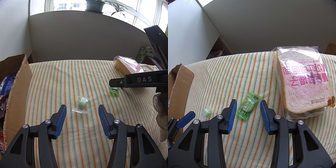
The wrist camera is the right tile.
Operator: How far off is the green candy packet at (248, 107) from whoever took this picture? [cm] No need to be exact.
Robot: around 13 cm
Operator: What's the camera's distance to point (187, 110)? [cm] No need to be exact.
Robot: around 17 cm
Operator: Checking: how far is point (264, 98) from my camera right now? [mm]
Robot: around 129 mm
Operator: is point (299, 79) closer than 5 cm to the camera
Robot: nope
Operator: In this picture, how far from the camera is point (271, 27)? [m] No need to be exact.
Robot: around 0.44 m
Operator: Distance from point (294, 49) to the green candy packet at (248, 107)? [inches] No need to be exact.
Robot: around 5 in
